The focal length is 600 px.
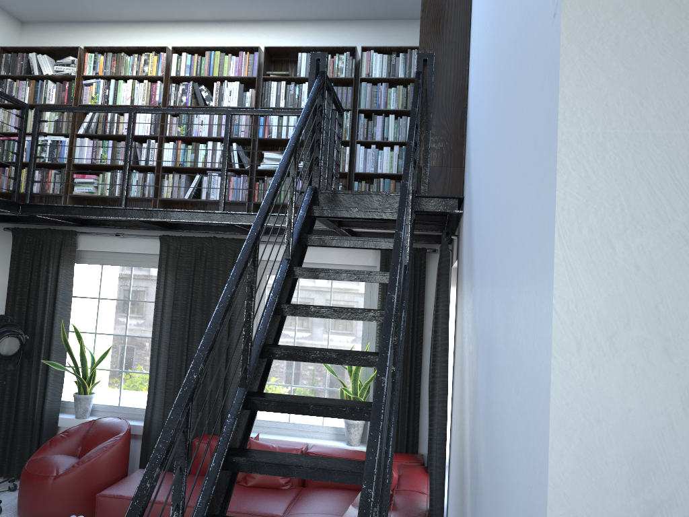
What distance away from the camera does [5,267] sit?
5.94m

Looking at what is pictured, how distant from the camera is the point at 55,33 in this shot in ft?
20.1

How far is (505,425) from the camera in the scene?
3.72 feet

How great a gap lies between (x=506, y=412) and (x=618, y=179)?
56cm

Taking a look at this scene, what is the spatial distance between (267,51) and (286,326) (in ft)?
8.44

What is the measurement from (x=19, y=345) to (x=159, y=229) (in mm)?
1539

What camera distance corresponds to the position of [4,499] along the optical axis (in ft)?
16.8

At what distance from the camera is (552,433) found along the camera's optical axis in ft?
2.39

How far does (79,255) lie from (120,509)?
261 centimetres

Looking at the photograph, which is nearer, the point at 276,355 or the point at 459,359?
the point at 276,355

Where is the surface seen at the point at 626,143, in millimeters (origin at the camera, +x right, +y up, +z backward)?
(356, 114, -751)

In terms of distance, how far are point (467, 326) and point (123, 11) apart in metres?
4.98

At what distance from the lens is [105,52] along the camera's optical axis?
5849 mm

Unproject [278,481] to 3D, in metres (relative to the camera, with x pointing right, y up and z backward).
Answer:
(-0.52, -1.96, -4.72)

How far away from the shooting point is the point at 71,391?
5.86m

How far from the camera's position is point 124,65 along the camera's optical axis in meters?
5.69

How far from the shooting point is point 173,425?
1.64m

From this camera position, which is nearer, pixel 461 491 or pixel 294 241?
pixel 461 491

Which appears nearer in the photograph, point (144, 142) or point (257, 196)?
point (257, 196)

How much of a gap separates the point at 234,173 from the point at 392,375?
3633 millimetres

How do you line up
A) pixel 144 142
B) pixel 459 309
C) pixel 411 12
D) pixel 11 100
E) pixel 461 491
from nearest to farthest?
1. pixel 461 491
2. pixel 459 309
3. pixel 11 100
4. pixel 411 12
5. pixel 144 142

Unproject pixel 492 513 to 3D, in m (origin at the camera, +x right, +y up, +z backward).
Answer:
(0.32, -0.60, -1.28)

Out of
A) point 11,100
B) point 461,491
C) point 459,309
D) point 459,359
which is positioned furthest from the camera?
point 11,100
